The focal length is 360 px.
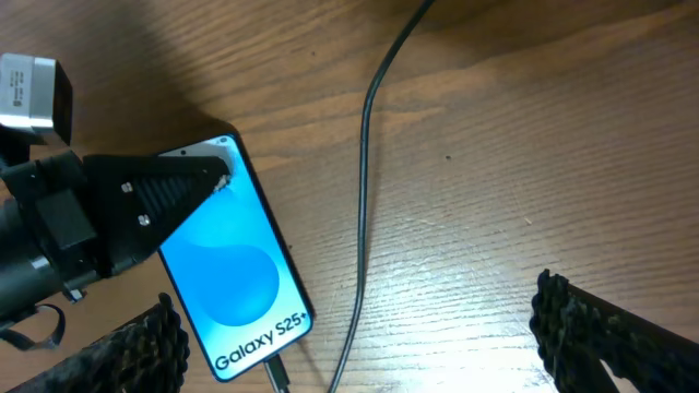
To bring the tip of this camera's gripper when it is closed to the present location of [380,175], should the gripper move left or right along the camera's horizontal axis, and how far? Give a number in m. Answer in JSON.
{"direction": "right", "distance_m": 0.023}

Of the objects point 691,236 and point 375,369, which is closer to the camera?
point 691,236

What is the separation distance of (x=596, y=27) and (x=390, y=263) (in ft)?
0.60

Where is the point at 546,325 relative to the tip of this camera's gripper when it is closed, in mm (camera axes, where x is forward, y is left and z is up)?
(-11, -48, 3)

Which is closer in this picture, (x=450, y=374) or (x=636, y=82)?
(x=636, y=82)

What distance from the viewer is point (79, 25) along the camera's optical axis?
11.24 inches

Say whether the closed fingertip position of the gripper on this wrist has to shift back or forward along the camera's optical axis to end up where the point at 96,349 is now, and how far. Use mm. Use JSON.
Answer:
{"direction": "back", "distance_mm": 25}

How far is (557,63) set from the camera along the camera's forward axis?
0.20 m

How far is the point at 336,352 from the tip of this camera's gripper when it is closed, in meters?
0.19

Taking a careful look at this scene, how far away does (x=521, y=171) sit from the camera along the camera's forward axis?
0.21m

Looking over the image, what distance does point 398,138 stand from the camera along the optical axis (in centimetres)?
23.0

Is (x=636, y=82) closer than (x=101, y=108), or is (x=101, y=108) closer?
(x=636, y=82)

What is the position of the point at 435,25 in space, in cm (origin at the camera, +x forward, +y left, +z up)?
(21.3, -5.4, 10.2)

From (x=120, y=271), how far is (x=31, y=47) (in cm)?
24.8

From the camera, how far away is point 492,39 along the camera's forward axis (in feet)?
0.68

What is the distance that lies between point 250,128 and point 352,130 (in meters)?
0.08

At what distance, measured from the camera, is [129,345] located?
76 millimetres

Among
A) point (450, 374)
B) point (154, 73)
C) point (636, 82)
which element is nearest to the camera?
point (636, 82)

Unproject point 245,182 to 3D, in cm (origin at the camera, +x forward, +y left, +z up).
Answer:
(25.5, 7.3, 0.9)

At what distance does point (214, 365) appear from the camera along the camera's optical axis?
260mm

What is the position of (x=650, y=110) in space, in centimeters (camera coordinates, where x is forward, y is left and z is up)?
(19.0, -16.5, 4.6)

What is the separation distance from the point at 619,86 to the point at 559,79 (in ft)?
0.10

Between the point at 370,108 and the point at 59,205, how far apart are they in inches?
7.01

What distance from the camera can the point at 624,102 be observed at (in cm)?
19.3

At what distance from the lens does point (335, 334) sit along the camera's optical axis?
0.865 feet

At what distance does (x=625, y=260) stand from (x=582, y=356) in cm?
17.5

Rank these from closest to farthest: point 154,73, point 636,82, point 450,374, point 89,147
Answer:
point 636,82 < point 450,374 < point 154,73 < point 89,147
